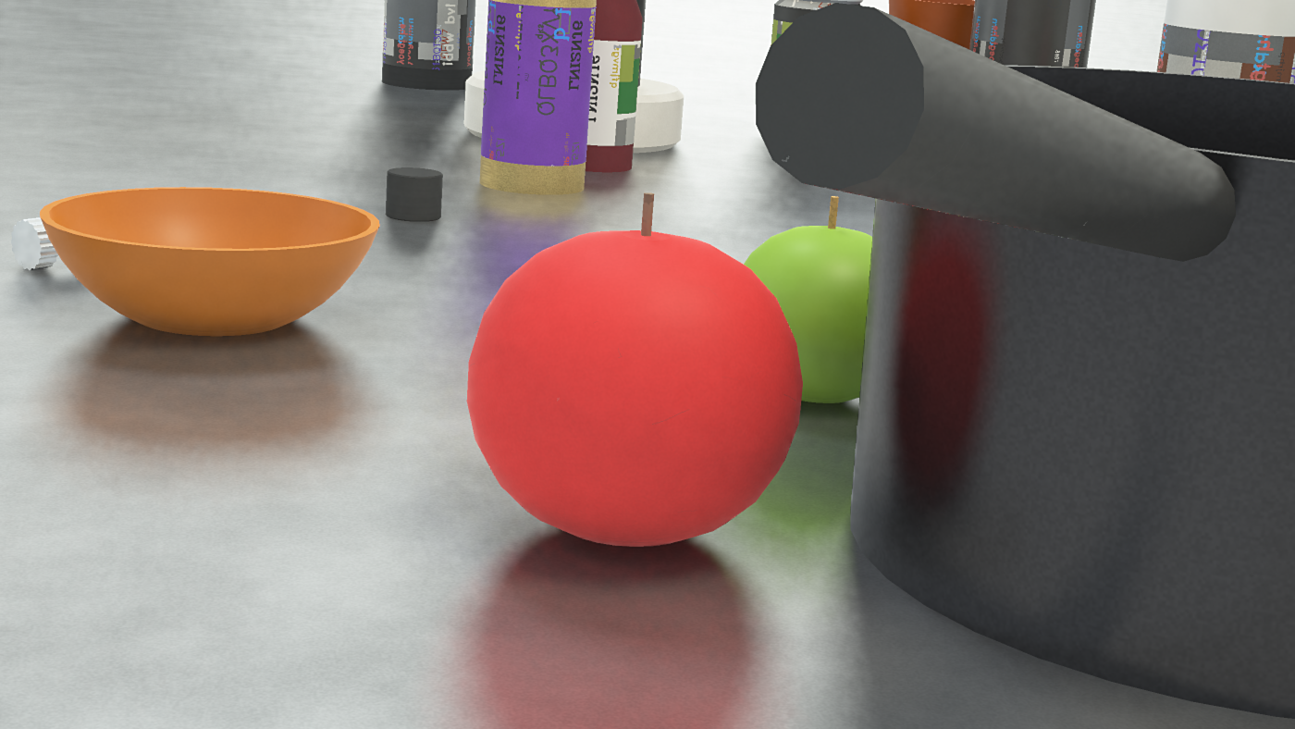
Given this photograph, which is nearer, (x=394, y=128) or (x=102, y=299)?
(x=102, y=299)

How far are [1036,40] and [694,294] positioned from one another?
2.554 feet

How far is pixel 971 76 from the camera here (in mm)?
223

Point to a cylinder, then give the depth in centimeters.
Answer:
(413,194), 82.8 centimeters

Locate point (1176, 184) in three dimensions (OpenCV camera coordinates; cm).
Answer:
(9.1, -3.1, 31.1)

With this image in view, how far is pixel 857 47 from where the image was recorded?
0.692 feet

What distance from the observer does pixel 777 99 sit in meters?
0.22

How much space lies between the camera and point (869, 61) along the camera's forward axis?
0.689 feet

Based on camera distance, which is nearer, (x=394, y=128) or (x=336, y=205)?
(x=336, y=205)

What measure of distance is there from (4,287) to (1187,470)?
0.45m

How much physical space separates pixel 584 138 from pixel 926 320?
21.44 inches

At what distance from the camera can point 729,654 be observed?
0.39m

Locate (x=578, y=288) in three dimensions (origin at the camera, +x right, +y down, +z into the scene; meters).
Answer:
(-0.016, -0.018, 0.415)

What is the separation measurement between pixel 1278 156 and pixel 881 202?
0.16 m

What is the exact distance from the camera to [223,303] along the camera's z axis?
586 mm

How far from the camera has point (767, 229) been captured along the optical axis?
2.881 ft

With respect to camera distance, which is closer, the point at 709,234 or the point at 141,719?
the point at 141,719

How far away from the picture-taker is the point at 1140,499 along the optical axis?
0.38 metres
